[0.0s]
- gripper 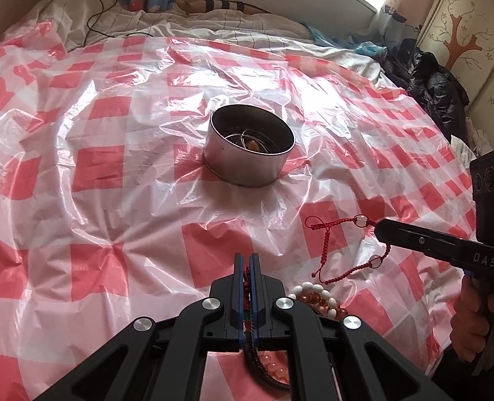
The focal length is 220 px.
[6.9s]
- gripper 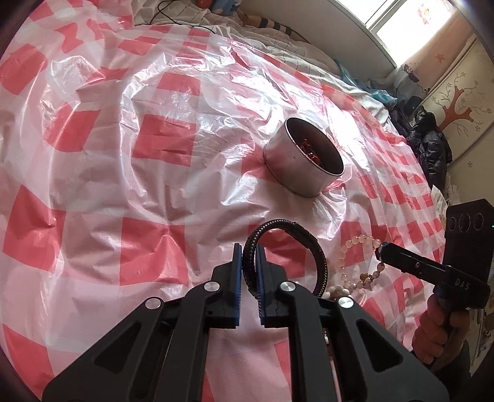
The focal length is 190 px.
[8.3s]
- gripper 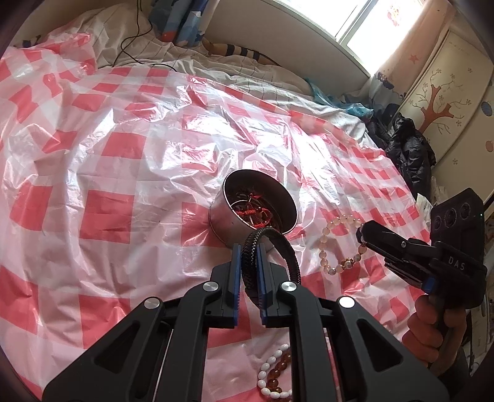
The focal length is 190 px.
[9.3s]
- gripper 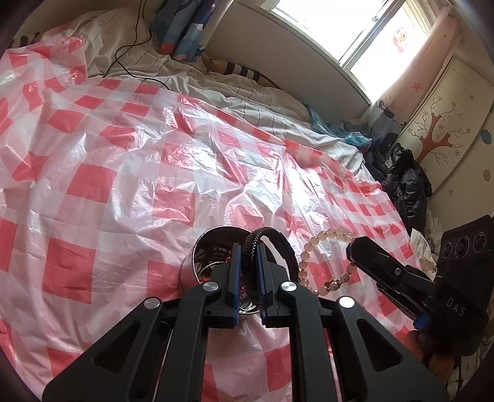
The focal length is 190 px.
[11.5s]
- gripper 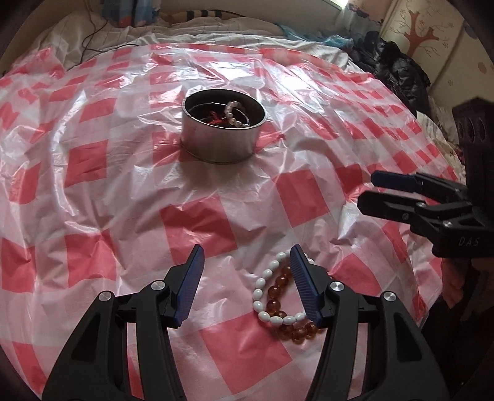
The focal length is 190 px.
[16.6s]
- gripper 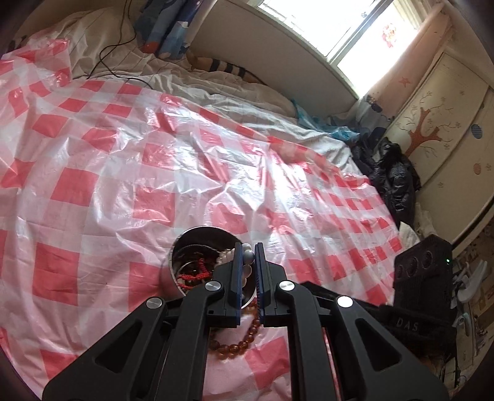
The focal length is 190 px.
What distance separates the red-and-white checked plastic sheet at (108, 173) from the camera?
20.5 cm

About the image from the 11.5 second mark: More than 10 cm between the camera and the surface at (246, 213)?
yes

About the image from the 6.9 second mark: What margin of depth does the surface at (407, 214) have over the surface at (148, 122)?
19.9 cm

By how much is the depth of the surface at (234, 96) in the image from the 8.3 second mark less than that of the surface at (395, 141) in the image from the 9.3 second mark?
50.9 cm

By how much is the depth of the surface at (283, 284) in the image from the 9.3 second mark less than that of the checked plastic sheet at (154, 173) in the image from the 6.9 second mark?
7.1 cm

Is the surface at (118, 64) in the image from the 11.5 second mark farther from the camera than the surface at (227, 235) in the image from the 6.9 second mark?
yes

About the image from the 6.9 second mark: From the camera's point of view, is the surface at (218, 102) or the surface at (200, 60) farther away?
the surface at (200, 60)

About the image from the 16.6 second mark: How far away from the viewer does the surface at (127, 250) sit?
16.6 cm

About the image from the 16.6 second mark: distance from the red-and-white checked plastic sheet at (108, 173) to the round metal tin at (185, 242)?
14.6 cm

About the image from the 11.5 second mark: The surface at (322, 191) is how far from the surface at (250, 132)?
10.2 cm

